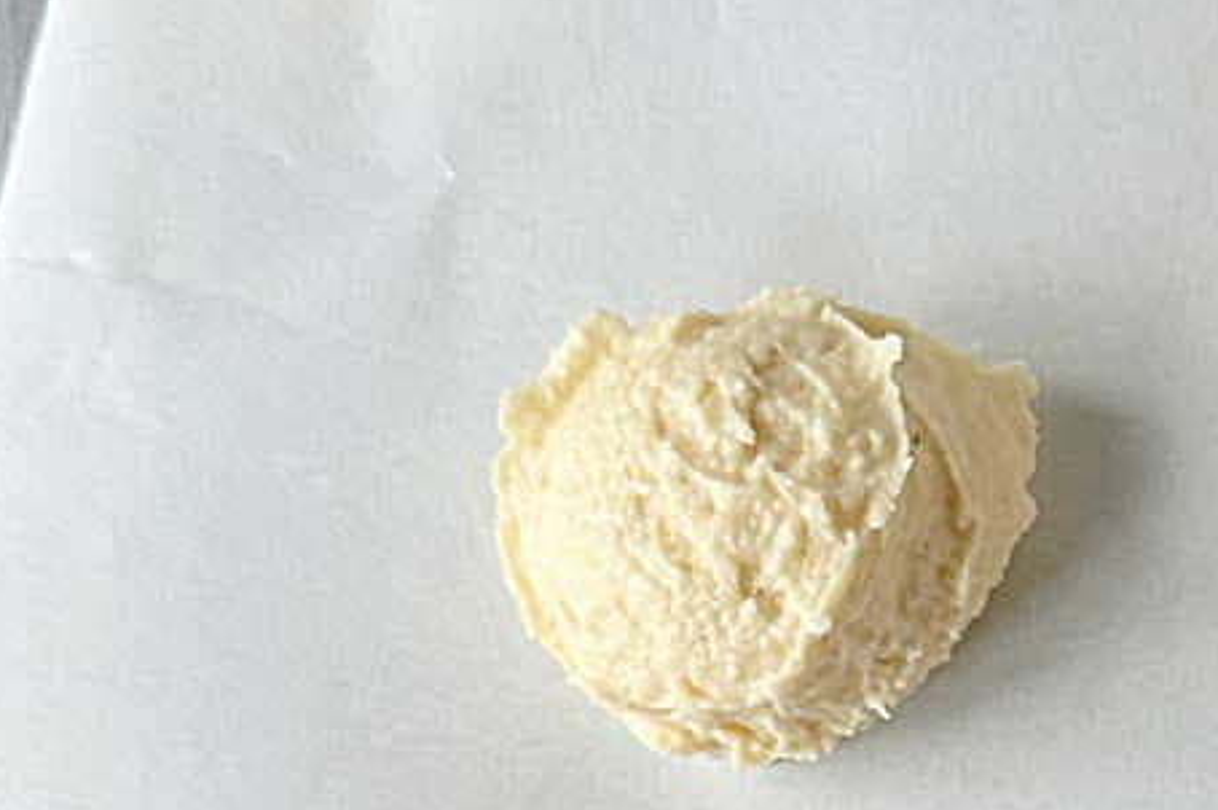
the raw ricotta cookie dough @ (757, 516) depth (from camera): 38.3cm
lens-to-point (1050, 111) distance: 40.4cm
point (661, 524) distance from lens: 38.4cm
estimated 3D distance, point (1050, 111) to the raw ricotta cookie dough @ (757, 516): 5.1cm
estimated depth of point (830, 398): 38.6cm
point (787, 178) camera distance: 40.4cm
